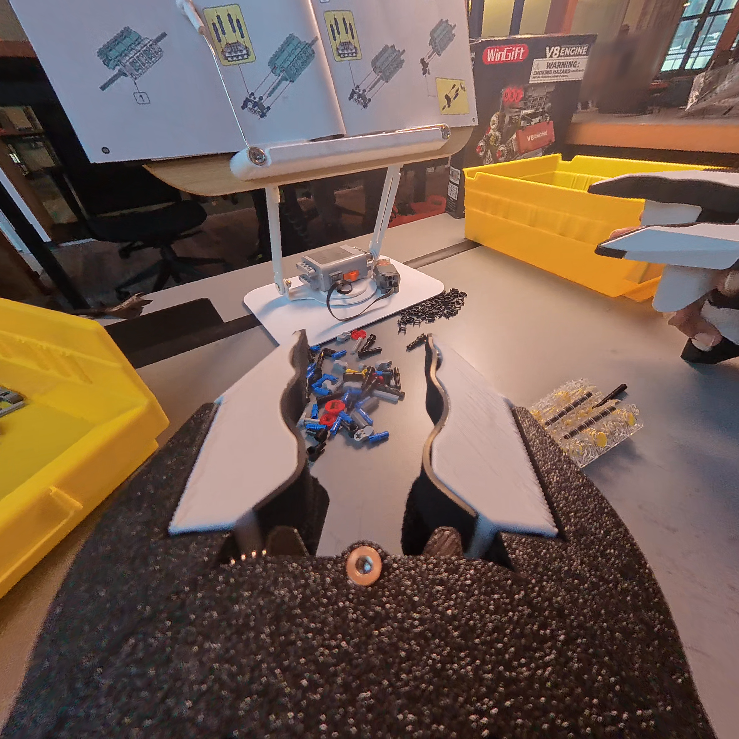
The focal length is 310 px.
Please report the distance between the lens and pixel x=59, y=517. Measure in millimeters.
163 millimeters
From this vantage point, how far off is pixel x=736, y=502 (millimeters)?
184 millimeters
How much distance separates the camera from pixel x=313, y=428 (millimeters)?
234 millimeters
Give me the range from the camera to pixel x=311, y=197. Measure in millimeters.
2142 millimeters
Measure how far pixel x=311, y=197 and pixel x=117, y=166 are from each other. Measure in millimeters.
1064 millimeters
Estimate how far from the lens pixel x=117, y=166 is. Measure in millimeters.
1618 millimeters
Distance from pixel x=313, y=428 to pixel x=727, y=178 (millimeters)?
338 millimeters
How far into the scene is pixel x=727, y=178, counting from the camera (millimeters)?
213 millimeters
